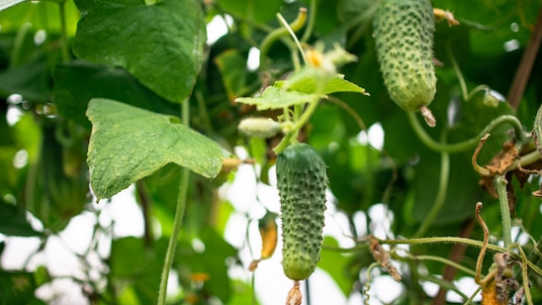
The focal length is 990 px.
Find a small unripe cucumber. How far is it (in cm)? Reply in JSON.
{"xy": [301, 208], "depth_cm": 61.2}
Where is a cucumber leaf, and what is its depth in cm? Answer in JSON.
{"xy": [142, 147], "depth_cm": 60.9}
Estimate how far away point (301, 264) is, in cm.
59.7
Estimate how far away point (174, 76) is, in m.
0.722
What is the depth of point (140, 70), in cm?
72.4
